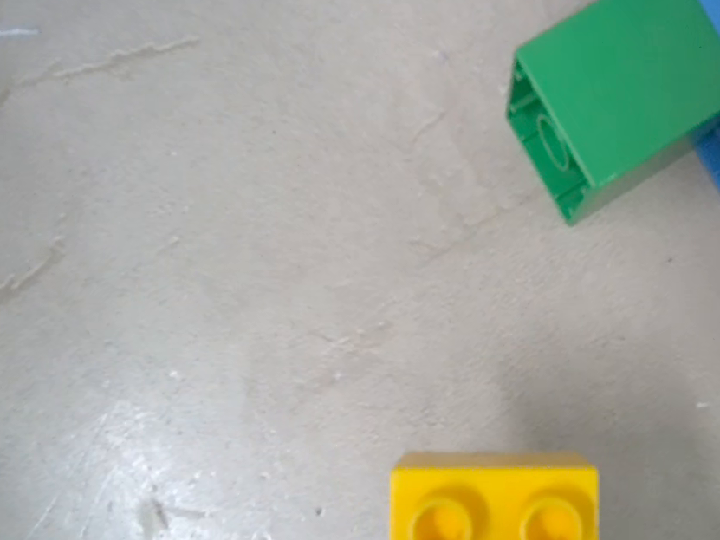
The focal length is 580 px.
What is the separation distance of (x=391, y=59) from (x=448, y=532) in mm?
115

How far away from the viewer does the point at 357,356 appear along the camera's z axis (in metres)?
0.15

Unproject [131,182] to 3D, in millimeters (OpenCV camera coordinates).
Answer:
(-54, -19, 166)

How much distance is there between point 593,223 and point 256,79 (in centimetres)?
9.2

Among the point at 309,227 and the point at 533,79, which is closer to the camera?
the point at 533,79

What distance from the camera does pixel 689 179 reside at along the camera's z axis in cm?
14.0

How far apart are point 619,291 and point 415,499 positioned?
0.08 meters

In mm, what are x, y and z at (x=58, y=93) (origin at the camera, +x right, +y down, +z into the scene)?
(-71, -40, 173)

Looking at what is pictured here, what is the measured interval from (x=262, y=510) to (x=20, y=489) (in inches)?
2.28

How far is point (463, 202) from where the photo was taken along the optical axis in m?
0.15

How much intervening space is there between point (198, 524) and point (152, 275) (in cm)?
5.8

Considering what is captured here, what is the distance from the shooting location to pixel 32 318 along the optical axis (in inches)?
6.50

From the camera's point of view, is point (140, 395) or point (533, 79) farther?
point (140, 395)

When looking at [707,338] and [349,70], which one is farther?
[349,70]

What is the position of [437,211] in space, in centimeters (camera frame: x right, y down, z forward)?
(2.1, -1.4, 15.1)

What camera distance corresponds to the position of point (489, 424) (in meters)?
0.14

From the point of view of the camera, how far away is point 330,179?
157 millimetres

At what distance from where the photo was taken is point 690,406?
5.17 inches

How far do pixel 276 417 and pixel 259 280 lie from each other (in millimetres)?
32

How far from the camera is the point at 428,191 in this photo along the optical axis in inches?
5.99

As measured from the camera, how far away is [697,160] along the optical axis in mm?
140
